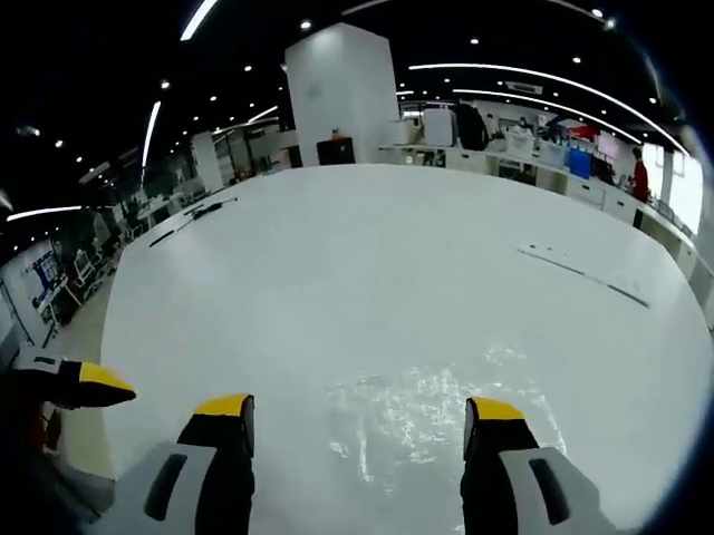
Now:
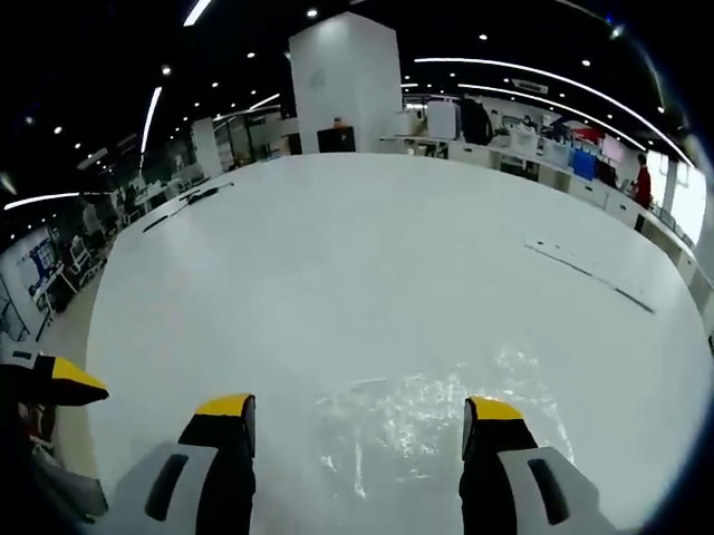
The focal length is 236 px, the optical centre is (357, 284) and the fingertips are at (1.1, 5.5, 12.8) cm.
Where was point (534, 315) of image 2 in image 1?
[524, 315]
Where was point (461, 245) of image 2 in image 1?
[456, 252]
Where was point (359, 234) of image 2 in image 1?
[360, 245]
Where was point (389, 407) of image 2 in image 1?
[389, 398]
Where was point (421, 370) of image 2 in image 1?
[417, 365]
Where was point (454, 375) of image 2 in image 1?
[447, 369]
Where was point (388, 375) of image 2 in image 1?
[388, 370]
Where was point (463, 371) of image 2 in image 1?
[455, 366]
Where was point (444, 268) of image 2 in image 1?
[439, 274]
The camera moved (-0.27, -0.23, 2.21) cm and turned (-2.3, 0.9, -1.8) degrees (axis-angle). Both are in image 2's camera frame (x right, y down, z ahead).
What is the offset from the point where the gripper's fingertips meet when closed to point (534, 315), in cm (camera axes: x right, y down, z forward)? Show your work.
Same point in image 1: (524, 315)
Lens distortion: too large to triangulate
Depth by eye ~ 18.0 cm
Right of the camera ~ 17.2 cm
Down from the camera ~ 3.0 cm
From the fingertips = (right, down, depth) - fingertips = (17.2, 3.0, 18.0) - (1.1, 5.5, 12.8) = (16.1, -2.5, 5.2) cm
Between the fingers? no
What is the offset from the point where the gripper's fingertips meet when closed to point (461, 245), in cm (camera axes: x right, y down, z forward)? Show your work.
Same point in image 1: (456, 252)
Lens distortion: small
With the camera's turn undone = (456, 252) rotated by (2.3, -0.9, 1.8) degrees = (453, 246)
Parallax in x = 453 - 461 = -8 px, too small to triangulate
Depth by eye ~ 28.5 cm
Right of the camera ~ 13.6 cm
Down from the camera ~ -5.2 cm
From the fingertips = (right, down, depth) - fingertips = (13.6, -5.2, 28.5) - (1.1, 5.5, 12.8) = (12.5, -10.7, 15.7) cm
Between the fingers? no
